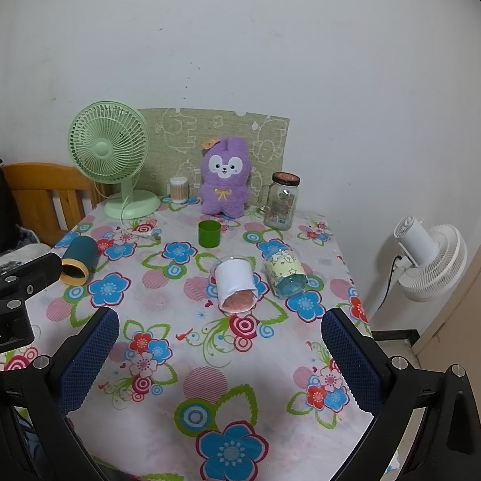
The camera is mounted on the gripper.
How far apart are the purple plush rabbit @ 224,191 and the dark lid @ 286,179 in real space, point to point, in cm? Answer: About 16.8cm
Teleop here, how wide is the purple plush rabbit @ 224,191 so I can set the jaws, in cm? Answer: About 12.7cm
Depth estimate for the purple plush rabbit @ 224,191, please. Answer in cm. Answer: About 64.9cm
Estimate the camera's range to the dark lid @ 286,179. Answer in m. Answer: About 0.576m
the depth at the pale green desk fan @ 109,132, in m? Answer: About 0.487m
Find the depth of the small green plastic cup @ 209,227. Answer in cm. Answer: About 57.4cm
